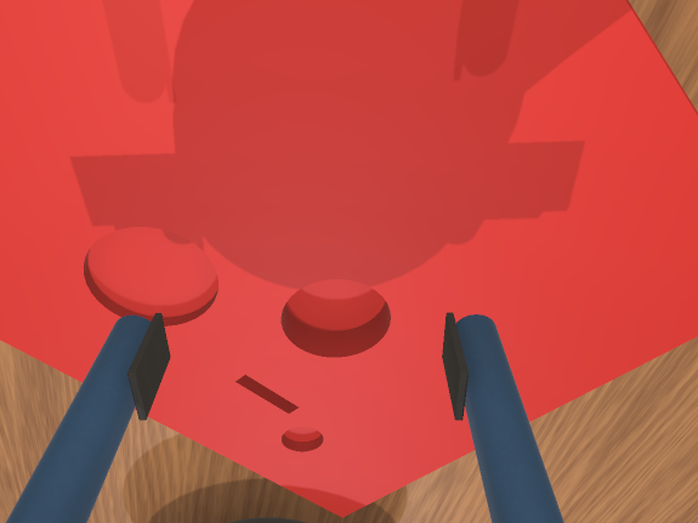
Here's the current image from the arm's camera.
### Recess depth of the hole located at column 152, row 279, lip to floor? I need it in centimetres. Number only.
0.4

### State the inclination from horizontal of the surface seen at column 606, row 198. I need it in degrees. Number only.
0

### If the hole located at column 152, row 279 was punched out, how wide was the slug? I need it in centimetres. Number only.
3.7

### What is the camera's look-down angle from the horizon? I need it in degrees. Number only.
50

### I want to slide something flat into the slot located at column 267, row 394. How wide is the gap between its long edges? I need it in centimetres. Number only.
0.5

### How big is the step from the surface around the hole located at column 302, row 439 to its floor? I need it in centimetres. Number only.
0.4

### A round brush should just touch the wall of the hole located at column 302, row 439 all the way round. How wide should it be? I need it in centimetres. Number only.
1.5

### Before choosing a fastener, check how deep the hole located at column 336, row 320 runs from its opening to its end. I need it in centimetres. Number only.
1.1

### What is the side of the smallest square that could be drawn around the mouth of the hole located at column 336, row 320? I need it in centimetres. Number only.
3.3

